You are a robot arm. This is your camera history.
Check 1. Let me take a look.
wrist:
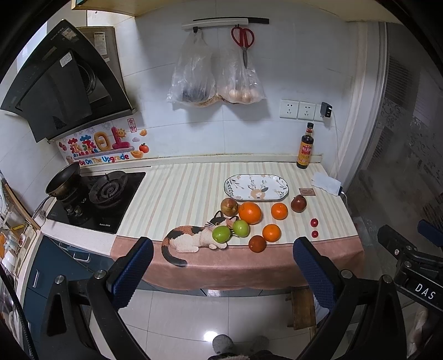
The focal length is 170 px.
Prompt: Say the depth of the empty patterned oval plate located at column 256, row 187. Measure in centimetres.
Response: 73.4cm.

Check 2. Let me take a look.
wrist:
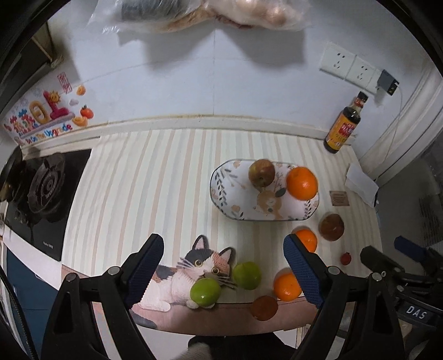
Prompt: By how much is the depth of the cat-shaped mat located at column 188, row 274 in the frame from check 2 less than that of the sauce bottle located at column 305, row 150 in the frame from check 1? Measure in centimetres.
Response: 43.4cm.

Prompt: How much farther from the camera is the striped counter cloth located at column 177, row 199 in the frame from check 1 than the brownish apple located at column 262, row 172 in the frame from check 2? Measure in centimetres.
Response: 34.8cm.

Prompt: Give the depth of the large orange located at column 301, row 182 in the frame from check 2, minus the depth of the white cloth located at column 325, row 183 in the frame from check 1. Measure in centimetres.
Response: -35.8cm.

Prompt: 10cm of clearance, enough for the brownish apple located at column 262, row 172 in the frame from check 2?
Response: Yep.

